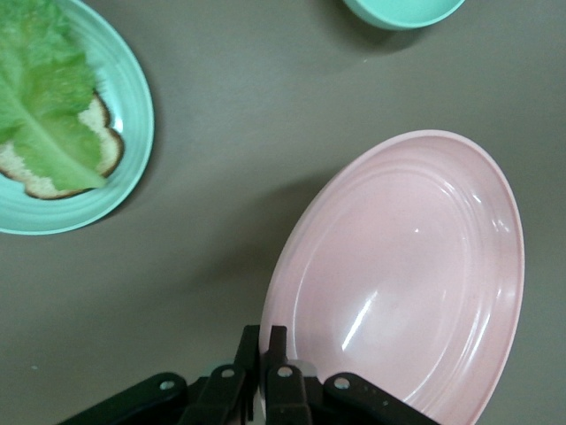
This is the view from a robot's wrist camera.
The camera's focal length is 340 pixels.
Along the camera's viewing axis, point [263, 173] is 33.8 cm out.
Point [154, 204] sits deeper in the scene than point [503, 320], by 10.7 cm.
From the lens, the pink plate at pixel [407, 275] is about 19.9 cm away.
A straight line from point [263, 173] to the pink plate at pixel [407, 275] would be 18.4 cm long.
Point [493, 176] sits 18.7 cm from the camera.
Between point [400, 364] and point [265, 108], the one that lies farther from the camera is point [265, 108].
